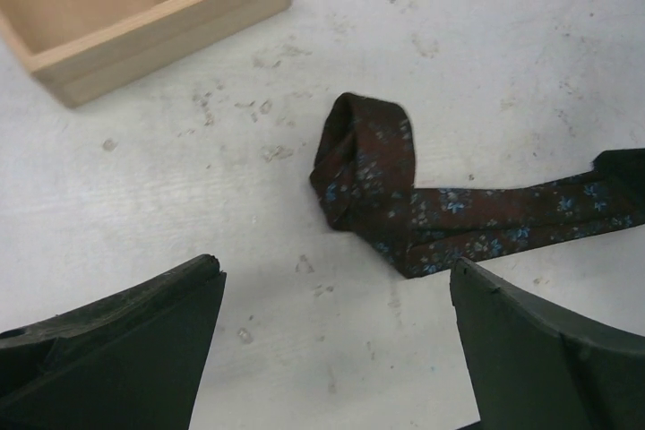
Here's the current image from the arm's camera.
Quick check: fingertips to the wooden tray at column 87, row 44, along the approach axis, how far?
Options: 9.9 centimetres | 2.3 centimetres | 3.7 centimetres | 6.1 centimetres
9.9 centimetres
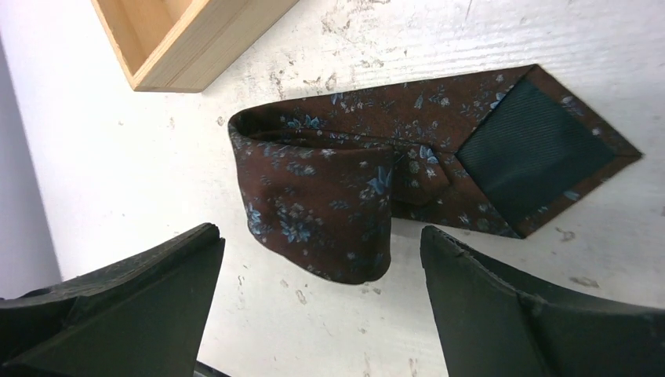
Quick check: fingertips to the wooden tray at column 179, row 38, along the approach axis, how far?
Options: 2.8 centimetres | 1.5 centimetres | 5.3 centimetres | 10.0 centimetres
10.0 centimetres
